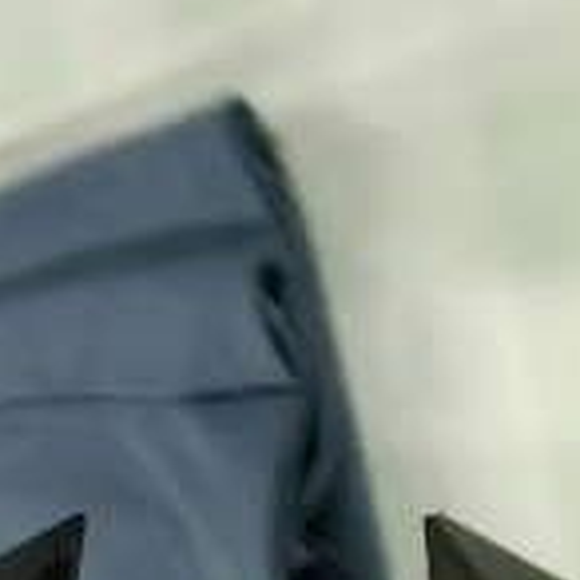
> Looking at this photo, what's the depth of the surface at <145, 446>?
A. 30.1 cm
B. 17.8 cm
A.
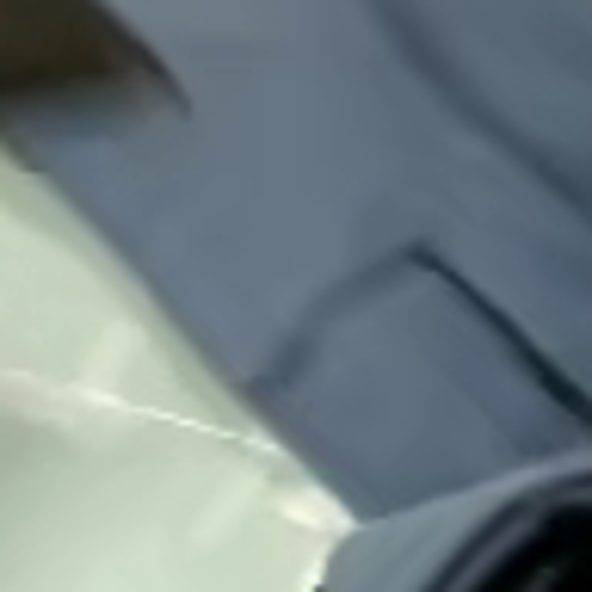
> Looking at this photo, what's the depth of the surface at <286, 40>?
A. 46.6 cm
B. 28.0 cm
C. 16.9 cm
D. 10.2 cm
A.
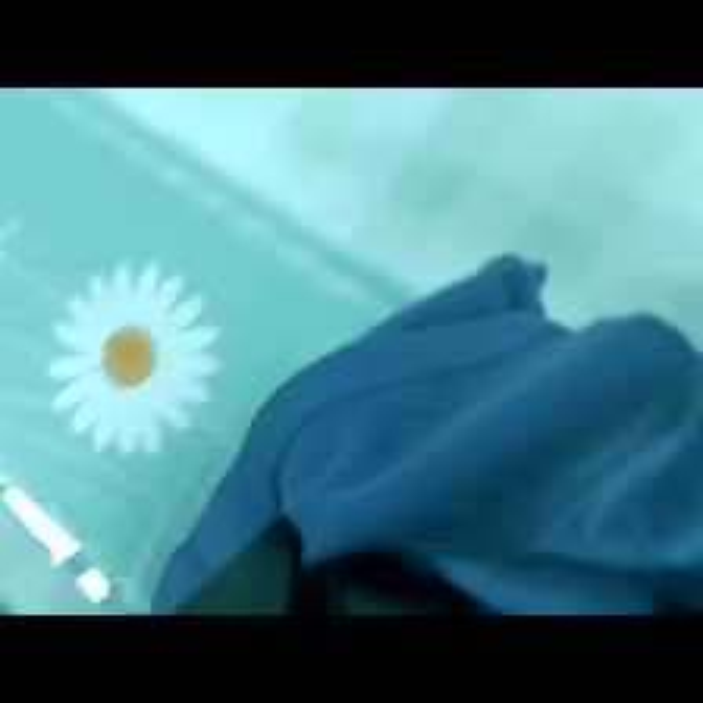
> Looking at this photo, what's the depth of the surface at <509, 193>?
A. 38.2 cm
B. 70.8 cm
A.
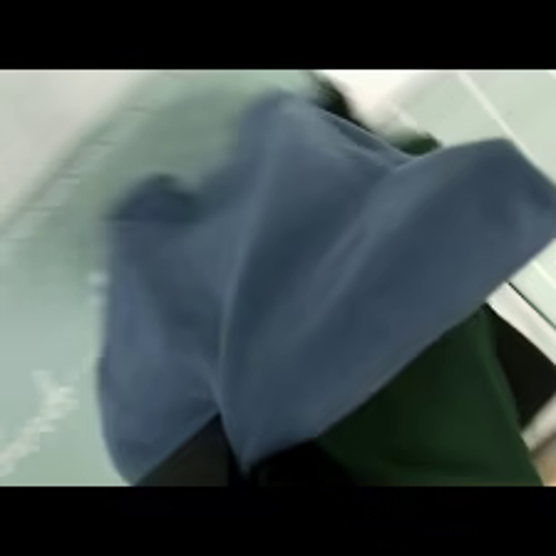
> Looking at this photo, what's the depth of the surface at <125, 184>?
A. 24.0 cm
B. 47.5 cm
B.
